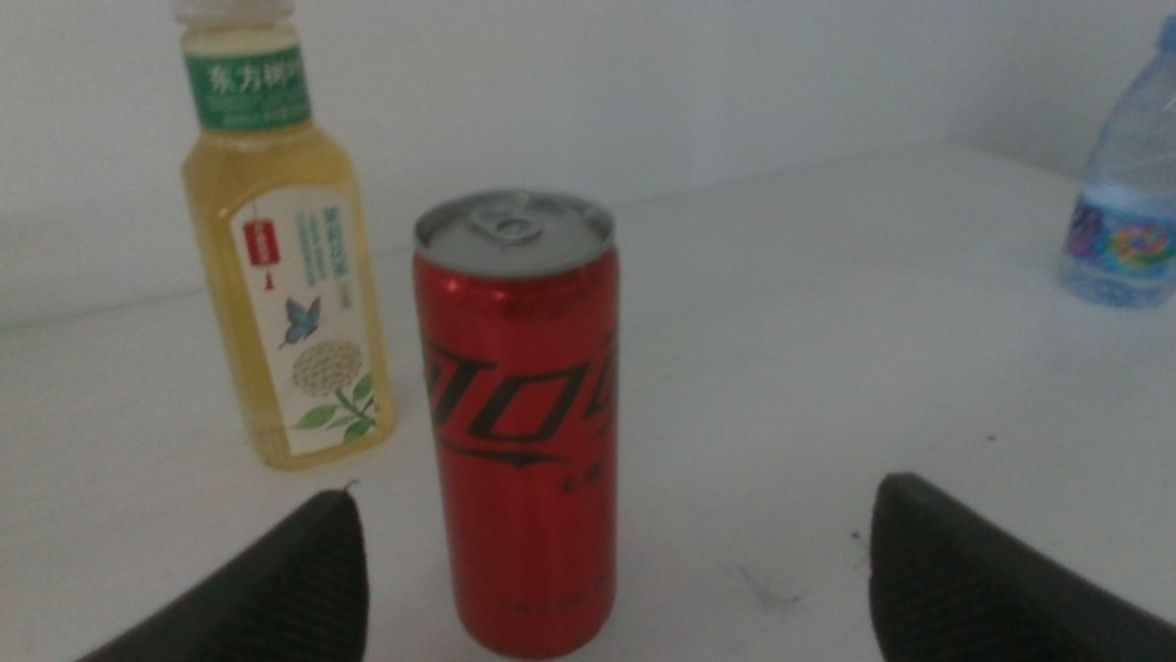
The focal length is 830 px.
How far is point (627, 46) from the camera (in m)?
0.59
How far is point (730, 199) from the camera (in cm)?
64.0
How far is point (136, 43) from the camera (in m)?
0.46
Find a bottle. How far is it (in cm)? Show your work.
Location: (271, 186)
Edge pixels: (198, 242), (360, 206)
Size in the image = √((360 − 198)² + (242 − 206)²) = 166 px
True size ≈ 6.1 cm
Distance = focal length × true size / size in the image = 830 × 6.1 / 166 = 30.5 cm
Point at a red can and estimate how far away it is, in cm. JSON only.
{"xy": [517, 273], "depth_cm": 20.5}
